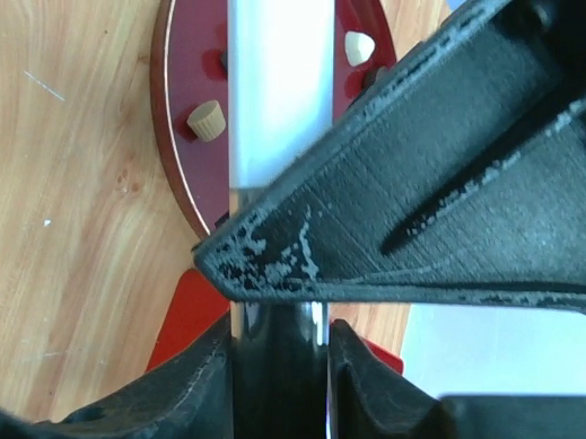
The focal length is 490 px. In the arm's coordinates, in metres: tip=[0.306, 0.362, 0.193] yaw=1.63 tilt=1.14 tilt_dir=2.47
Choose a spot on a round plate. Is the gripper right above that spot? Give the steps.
Round plate: at (187, 73)
Spot straight below the gripper: (17, 280)
Offset right in the image ≈ 0.111 m
Offset up in the image ≈ 0.124 m
Image right, in the arm's axes = (cos(yaw), sin(yaw)) = (cos(1.63), sin(1.63)) = (-0.059, 0.998)
Image up, in the arm's axes = (-sin(yaw), cos(yaw)) = (-0.998, -0.059)
Move = offset right × image right + offset up × image up = 0.111 × (-0.059, 0.998) + 0.124 × (-0.998, -0.059) = (-0.130, 0.103) m
Target = tip + move = (0.306, 0.362) + (-0.130, 0.103) = (0.176, 0.465) m
Distance to move = √((-0.130)² + 0.103²) = 0.166 m
Lined up (within 0.02 m)? 0.166 ≥ 0.02, so no
